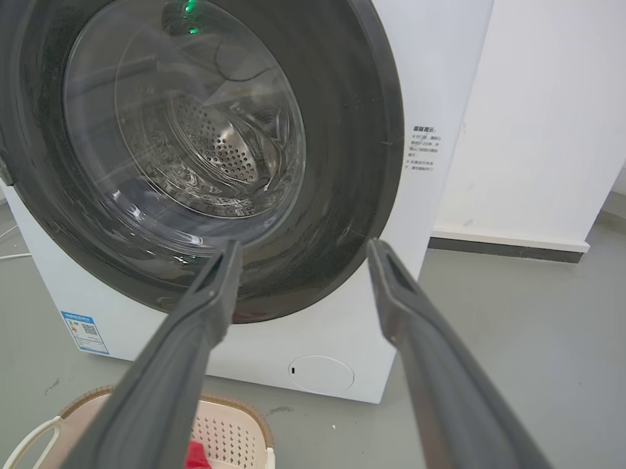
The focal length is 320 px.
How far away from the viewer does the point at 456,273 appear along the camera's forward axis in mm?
978

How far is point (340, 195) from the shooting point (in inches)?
13.26

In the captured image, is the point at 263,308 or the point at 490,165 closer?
the point at 263,308

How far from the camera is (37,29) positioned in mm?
308

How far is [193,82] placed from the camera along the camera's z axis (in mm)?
370

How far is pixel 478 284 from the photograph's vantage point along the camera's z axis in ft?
3.060

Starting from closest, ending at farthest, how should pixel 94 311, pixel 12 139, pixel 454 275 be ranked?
pixel 12 139 < pixel 94 311 < pixel 454 275

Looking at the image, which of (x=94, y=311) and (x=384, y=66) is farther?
(x=94, y=311)

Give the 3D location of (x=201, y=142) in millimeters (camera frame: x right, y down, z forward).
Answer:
(-147, -122, 415)

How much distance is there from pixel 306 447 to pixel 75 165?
1.838 ft

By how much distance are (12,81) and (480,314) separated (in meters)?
0.984

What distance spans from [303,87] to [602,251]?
1.282 m

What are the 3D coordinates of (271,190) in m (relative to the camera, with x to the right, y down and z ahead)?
(-0.054, -0.057, 0.413)

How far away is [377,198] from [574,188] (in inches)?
35.72

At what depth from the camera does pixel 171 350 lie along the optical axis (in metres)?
0.074

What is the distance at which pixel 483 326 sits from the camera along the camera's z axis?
31.51 inches

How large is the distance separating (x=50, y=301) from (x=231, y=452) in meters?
0.664

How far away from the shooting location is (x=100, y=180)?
1.377 feet

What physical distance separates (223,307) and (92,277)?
0.545 meters

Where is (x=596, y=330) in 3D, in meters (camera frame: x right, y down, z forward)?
(0.691, 0.235, 0.795)

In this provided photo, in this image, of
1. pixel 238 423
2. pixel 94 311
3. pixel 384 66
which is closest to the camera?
pixel 384 66

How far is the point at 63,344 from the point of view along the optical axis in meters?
0.691

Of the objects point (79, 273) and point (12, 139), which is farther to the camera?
point (79, 273)
